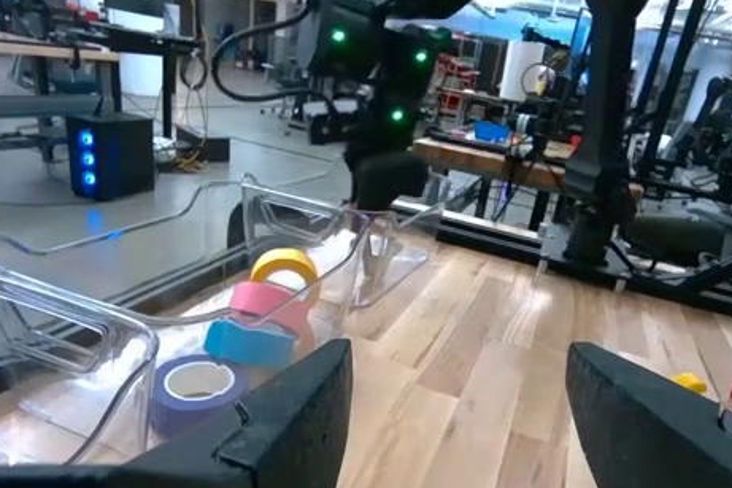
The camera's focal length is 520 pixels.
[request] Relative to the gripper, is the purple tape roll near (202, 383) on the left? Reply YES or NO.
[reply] YES
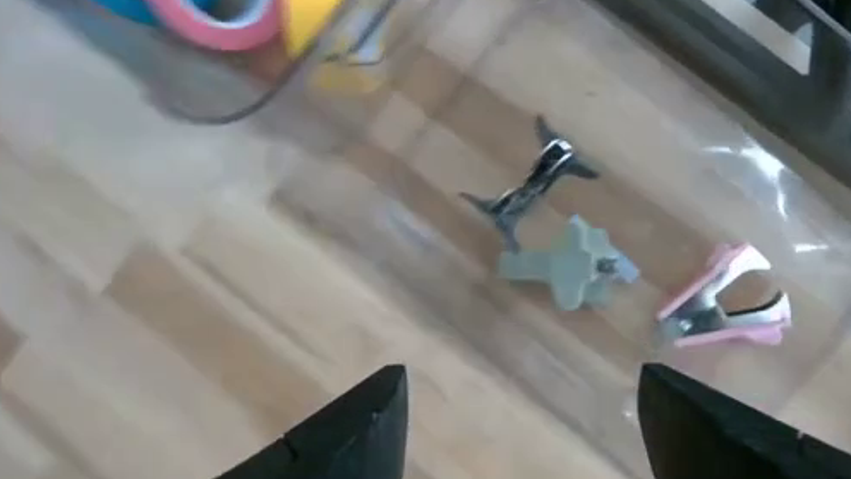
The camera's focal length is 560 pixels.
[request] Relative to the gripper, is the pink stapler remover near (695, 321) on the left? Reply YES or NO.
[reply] NO
